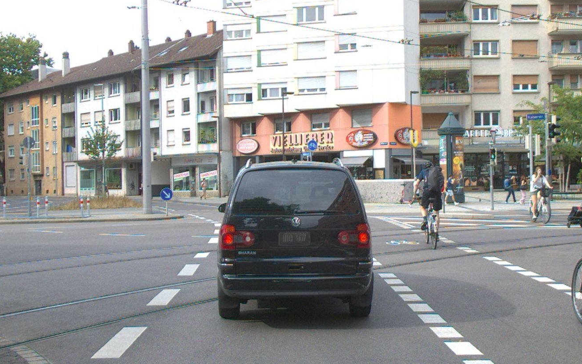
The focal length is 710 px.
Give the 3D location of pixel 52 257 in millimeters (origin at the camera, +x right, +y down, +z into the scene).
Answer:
(-5148, 1549, 15610)

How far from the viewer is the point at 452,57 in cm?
5753

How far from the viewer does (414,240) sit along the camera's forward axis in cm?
1739

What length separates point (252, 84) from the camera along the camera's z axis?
64.3 meters

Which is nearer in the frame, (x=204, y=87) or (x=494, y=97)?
(x=494, y=97)

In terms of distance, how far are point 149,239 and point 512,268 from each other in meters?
10.9

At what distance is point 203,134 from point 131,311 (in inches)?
2371

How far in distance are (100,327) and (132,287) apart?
2949mm

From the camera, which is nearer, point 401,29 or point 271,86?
point 401,29

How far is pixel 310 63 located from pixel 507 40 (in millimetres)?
16375

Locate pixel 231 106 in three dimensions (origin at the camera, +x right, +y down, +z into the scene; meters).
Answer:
(-5.42, -6.52, 64.80)

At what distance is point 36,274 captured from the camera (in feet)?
41.7

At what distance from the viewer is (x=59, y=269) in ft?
44.4

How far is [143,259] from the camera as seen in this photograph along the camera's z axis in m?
14.8

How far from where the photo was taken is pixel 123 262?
14318 millimetres

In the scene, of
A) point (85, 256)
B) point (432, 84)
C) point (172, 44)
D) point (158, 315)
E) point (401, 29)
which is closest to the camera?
point (158, 315)

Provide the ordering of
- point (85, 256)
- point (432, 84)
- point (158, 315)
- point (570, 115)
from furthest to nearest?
point (432, 84) → point (570, 115) → point (85, 256) → point (158, 315)

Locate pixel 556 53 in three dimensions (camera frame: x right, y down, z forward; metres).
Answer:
(21.50, -9.93, 57.35)

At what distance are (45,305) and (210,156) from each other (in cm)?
5833

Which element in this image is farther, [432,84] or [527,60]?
[432,84]

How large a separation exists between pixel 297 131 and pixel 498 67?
57.4 feet

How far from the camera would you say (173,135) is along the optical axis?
71726 mm

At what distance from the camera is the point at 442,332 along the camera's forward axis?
7.36m
